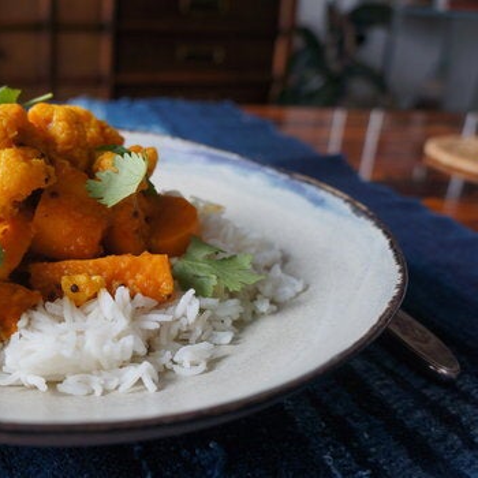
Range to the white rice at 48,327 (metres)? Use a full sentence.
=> From the viewpoint of this photo, the white rice at 48,327 is 0.345 metres away.
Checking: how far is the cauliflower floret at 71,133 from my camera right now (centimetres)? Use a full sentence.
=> The cauliflower floret at 71,133 lies at roughly 36.7 centimetres from the camera.
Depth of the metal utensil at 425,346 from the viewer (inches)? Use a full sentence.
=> Relative to the camera, the metal utensil at 425,346 sits at a depth of 14.2 inches.
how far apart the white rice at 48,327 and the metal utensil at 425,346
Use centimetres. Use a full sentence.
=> The vector from the white rice at 48,327 to the metal utensil at 425,346 has a length of 12.8 centimetres.
